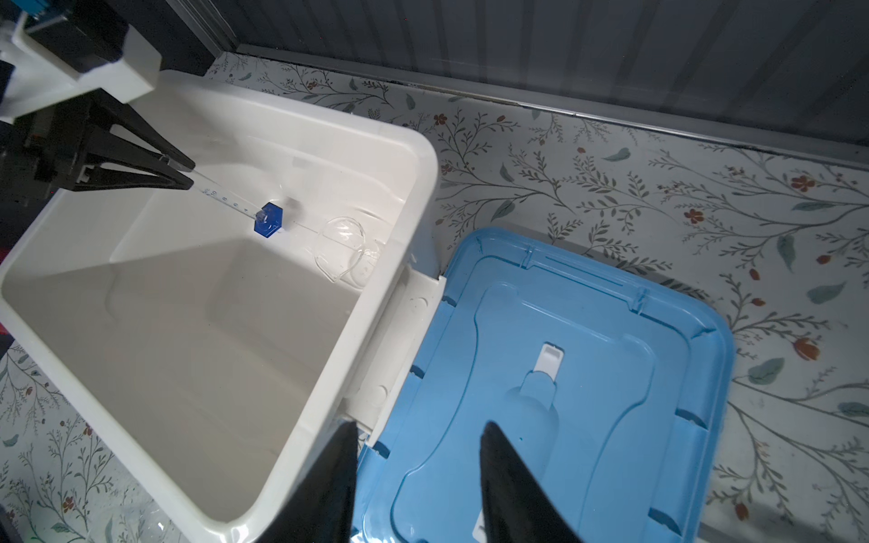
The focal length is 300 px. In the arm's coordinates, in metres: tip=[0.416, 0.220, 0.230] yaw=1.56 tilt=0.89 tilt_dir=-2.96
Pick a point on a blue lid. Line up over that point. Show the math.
Blue lid: pixel (611, 432)
Going straight down, the gripper lands at: (468, 413)
Error right in the image ≈ 0.118 m
Error up in the image ≈ -0.015 m
Image right, in the arm's axes = (cos(yaw), sin(yaw)) = (cos(1.56), sin(1.56)) = (0.011, 1.000)
Image up, in the arm's axes = (-sin(yaw), cos(yaw)) = (-1.000, 0.011)
Move = error right * image right + error up * image up = 0.118 * (0.011, 1.000) + (-0.015) * (-1.000, 0.011) = (0.016, 0.118) m
Target = tip + move = (0.416, 0.220) + (0.016, 0.118) = (0.432, 0.338) m
Distance to move = sqrt(0.016^2 + 0.118^2) = 0.119 m
Lined up already (within 0.02 m)? 0.119 >= 0.02, so no
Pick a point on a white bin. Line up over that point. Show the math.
White bin: pixel (158, 304)
Going straight down, the gripper lands at: (468, 413)
Error right in the image ≈ -0.339 m
Error up in the image ≈ 0.108 m
Image right, in the arm's axes = (cos(yaw), sin(yaw)) = (cos(1.56), sin(1.56)) = (0.011, 1.000)
Image up, in the arm's axes = (-sin(yaw), cos(yaw)) = (-1.000, 0.011)
Move = error right * image right + error up * image up = -0.339 * (0.011, 1.000) + 0.108 * (-1.000, 0.011) = (-0.112, -0.338) m
Target = tip + move = (0.416, 0.220) + (-0.112, -0.338) = (0.304, -0.118) m
Distance to move = sqrt((-0.112)^2 + (-0.338)^2) = 0.356 m
Lined up already (within 0.02 m)? 0.356 >= 0.02, so no
